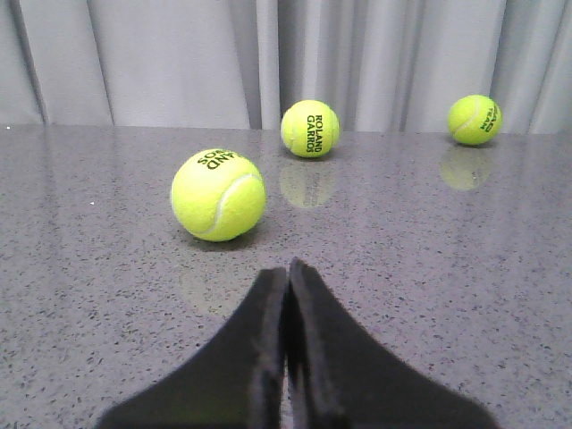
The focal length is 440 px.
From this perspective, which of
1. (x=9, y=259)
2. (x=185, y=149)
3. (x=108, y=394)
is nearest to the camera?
(x=108, y=394)

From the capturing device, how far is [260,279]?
112 mm

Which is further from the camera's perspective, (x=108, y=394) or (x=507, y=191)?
(x=507, y=191)

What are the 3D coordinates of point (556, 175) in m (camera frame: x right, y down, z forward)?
(0.295, -0.021, 0.484)

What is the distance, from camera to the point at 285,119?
50.6 centimetres

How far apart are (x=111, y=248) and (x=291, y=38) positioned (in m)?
0.42

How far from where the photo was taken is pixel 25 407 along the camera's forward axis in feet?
0.62

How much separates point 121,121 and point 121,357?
1.592 ft

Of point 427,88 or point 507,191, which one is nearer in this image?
point 507,191

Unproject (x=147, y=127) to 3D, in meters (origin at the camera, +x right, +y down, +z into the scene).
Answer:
(-0.203, -0.098, 0.638)

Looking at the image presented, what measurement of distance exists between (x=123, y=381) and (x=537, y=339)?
21.2cm

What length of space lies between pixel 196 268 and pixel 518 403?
19.5 cm

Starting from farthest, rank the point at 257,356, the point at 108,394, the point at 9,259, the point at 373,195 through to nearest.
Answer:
1. the point at 373,195
2. the point at 9,259
3. the point at 108,394
4. the point at 257,356

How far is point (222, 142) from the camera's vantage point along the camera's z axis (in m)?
0.57

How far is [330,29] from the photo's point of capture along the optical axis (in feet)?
1.97

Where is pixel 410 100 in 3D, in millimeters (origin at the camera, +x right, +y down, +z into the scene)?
(189, -143, 670)

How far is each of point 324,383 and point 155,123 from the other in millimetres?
619

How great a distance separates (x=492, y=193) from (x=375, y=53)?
277 millimetres

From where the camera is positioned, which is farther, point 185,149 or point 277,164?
point 185,149

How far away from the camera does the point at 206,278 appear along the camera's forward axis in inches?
11.09

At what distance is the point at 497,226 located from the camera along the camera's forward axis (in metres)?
0.36

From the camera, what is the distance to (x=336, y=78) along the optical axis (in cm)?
64.2

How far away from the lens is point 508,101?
64.9 centimetres
